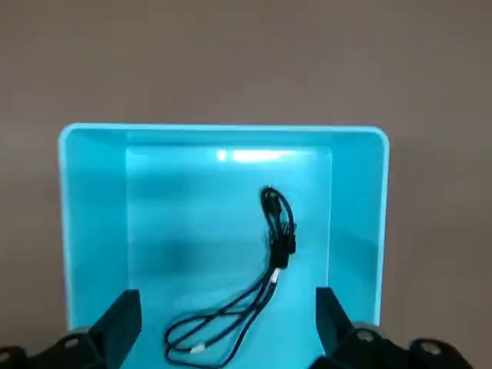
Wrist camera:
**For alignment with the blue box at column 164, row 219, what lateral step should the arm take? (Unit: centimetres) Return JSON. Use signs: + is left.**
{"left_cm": 8.0}

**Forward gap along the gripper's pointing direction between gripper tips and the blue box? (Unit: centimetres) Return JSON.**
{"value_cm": 16.6}

